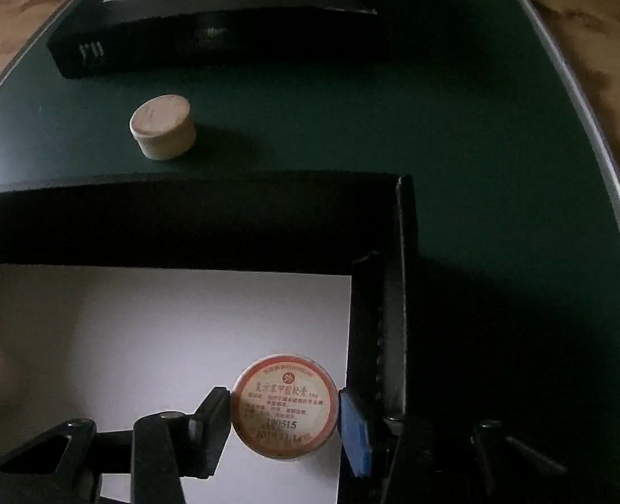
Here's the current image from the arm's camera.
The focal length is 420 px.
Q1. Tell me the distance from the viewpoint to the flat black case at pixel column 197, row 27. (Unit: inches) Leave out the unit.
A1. 10.8

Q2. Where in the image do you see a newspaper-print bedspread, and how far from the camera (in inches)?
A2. No newspaper-print bedspread in this image

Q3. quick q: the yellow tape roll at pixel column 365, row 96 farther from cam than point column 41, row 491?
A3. Not in the image

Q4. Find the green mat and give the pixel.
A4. column 485, row 134

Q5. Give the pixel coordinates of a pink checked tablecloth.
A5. No pink checked tablecloth visible

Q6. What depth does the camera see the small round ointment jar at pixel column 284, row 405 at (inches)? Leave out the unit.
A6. 5.2

